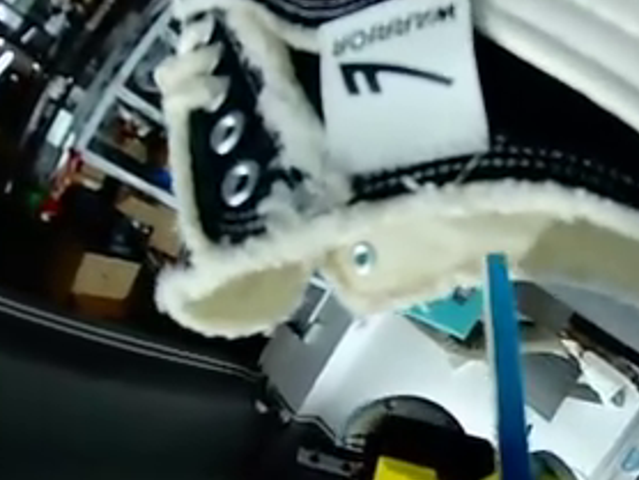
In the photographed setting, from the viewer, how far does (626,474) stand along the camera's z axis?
1.27 metres

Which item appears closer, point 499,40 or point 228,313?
point 499,40

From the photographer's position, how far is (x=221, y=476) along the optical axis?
386.3 cm

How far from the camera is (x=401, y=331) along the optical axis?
12.932 ft

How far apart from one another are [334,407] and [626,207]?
4.39 m

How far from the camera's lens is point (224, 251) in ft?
0.35

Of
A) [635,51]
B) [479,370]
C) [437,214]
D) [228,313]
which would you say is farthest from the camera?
[479,370]

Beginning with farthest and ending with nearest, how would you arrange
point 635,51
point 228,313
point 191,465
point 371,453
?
point 191,465
point 371,453
point 228,313
point 635,51

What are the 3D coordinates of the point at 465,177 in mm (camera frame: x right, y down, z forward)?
(26, -11, 84)

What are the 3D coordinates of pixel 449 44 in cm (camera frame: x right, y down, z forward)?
(2.2, -3.7, 8.4)

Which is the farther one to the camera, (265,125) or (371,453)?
(371,453)

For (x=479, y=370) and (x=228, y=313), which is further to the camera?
(x=479, y=370)

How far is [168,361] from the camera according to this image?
4.16 m

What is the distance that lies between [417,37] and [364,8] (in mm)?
19

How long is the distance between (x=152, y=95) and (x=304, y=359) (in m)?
2.79

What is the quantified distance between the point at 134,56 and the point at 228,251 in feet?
8.53

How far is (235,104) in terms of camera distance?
0.13 meters

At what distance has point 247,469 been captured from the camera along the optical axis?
4127 millimetres

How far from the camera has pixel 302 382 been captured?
434.4 centimetres

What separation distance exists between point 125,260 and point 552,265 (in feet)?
10.21

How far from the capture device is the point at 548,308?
72.20 inches

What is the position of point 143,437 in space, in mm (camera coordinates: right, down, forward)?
(-1510, 1422, 3436)

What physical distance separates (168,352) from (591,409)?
339.9 cm
